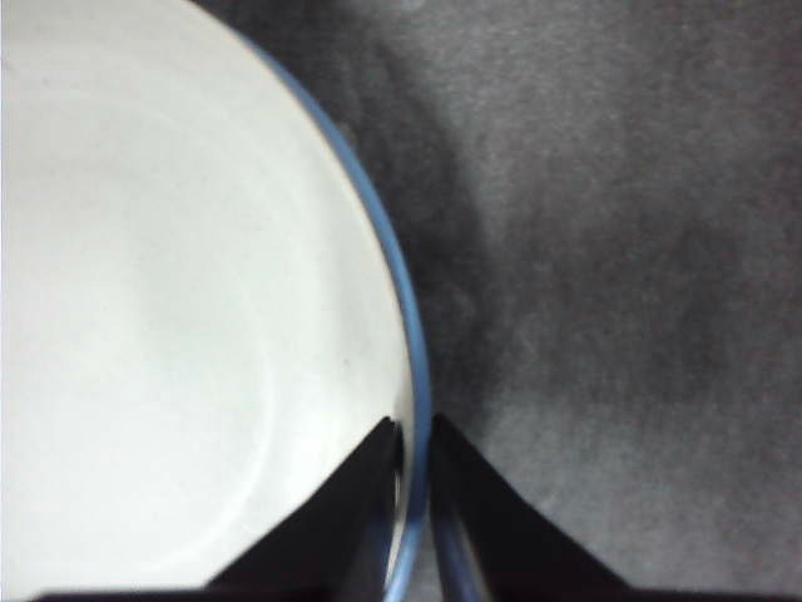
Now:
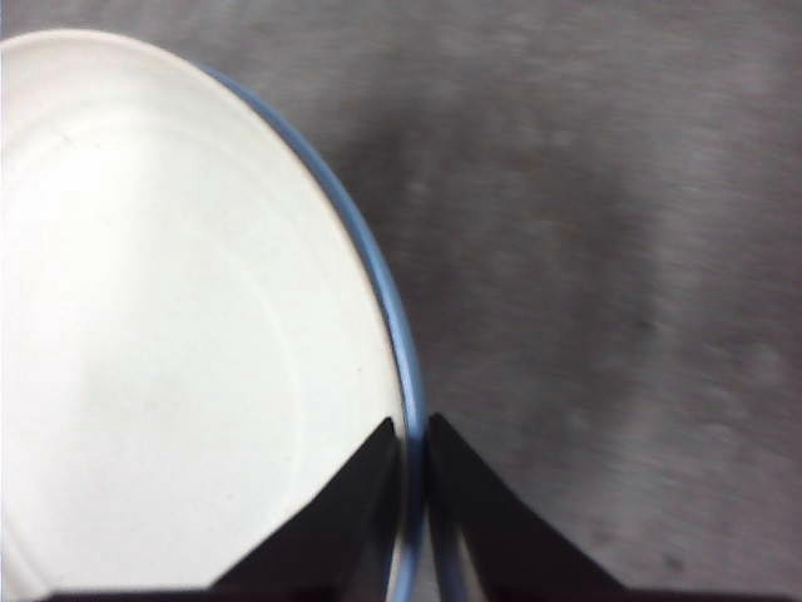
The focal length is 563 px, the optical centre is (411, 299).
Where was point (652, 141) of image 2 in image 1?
out of view
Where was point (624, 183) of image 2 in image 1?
out of view
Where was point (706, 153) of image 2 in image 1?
out of view
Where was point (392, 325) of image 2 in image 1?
moved
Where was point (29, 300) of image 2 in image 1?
out of view
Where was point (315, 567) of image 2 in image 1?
on the gripper
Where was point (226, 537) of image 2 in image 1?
out of view
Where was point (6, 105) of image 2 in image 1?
out of view
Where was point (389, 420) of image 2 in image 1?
on the gripper
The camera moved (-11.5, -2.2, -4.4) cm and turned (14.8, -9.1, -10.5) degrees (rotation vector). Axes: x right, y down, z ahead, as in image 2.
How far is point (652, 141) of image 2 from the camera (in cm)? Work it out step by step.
In image 1: out of view, so can't triangulate
Depth by eye ≈ 23.0 cm
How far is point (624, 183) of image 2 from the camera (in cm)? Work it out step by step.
In image 1: out of view, so can't triangulate
Depth by eye ≈ 23.0 cm
